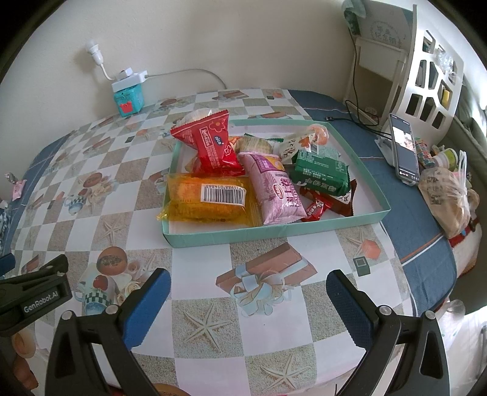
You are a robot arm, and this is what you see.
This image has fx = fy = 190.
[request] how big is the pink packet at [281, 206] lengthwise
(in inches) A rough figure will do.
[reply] Approx. 3 inches
